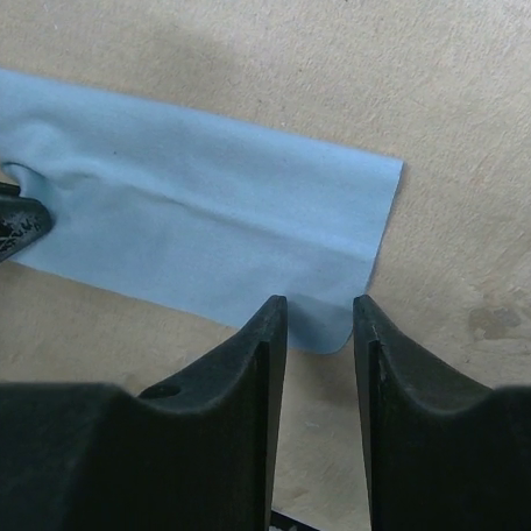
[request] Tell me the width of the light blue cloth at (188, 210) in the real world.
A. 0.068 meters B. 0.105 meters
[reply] A. 0.068 meters
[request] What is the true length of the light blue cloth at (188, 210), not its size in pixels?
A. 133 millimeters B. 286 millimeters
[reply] A. 133 millimeters
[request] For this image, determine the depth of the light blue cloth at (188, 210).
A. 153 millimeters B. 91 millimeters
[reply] A. 153 millimeters
